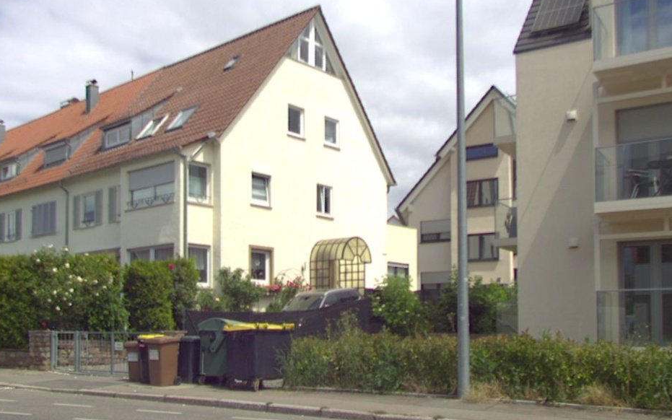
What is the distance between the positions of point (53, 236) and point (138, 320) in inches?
512

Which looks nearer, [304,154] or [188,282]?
[188,282]

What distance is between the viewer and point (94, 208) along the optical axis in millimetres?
30774

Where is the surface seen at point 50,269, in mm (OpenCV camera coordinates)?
(-8071, 1599, 19627)

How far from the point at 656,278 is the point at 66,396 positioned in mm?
12712

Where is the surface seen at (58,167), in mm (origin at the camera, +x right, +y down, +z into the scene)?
(-13548, -2071, 34349)

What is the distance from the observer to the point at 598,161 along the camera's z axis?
15.6 metres

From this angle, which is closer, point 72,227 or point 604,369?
point 604,369

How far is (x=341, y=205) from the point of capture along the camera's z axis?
31.5 metres

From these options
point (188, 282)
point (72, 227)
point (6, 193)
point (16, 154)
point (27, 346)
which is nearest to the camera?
point (27, 346)

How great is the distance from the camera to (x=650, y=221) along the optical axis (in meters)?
15.7

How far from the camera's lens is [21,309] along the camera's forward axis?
19.3 metres

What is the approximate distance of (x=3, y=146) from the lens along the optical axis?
45291mm

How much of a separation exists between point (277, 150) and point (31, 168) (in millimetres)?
16177

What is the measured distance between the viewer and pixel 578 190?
648 inches

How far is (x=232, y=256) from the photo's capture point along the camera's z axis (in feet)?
85.5

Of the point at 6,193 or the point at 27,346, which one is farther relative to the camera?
the point at 6,193

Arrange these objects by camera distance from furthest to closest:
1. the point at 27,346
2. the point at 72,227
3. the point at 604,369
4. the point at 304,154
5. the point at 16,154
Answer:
the point at 16,154
the point at 72,227
the point at 304,154
the point at 27,346
the point at 604,369

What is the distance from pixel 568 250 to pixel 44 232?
25526mm

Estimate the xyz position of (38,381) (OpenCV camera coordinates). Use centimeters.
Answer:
(-756, 418, 1730)

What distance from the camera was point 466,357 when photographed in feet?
40.4

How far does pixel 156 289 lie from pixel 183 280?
1.36 meters

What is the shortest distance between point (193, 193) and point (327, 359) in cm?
1308
